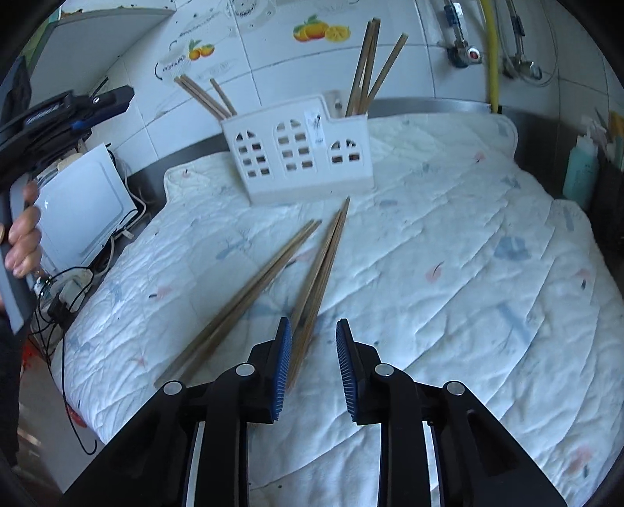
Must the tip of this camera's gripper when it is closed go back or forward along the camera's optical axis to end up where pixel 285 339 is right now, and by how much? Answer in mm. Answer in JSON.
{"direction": "back", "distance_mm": 28}

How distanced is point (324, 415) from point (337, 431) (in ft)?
0.04

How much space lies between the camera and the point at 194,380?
0.16 m

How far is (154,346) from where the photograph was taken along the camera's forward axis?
0.19 m

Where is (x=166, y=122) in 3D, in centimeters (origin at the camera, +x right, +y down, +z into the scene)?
(-35.2, -34.8, 42.8)

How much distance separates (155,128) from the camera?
43.9cm

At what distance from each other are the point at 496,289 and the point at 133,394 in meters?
0.33

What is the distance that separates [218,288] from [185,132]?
44.8 cm

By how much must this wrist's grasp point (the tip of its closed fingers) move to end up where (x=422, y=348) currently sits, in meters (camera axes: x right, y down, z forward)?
(0.073, 0.019, 0.011)

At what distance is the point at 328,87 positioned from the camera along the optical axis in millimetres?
349

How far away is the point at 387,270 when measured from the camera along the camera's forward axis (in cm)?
20.1

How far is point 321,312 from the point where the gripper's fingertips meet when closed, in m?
0.05

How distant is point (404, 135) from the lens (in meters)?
0.35

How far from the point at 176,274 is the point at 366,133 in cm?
29.6

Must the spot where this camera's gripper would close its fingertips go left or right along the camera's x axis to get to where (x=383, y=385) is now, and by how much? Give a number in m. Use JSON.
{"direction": "right", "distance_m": 0.023}

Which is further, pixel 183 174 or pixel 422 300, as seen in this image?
pixel 183 174

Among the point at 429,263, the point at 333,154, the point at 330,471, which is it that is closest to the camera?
the point at 330,471

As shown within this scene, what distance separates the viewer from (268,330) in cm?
18.3

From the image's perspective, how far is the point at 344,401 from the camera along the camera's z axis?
0.425ft

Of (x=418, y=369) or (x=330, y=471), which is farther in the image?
(x=418, y=369)

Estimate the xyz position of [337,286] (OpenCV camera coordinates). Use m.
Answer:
(0.022, 0.018, 0.199)

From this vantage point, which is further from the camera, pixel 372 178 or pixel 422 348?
pixel 372 178

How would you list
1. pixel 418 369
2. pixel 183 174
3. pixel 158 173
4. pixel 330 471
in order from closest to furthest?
pixel 330 471 < pixel 418 369 < pixel 183 174 < pixel 158 173

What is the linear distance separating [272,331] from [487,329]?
16.2cm

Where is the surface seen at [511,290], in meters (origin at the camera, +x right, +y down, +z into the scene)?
(0.165, 0.020, 0.146)

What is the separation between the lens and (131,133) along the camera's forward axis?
1.474 feet

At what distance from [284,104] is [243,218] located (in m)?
0.17
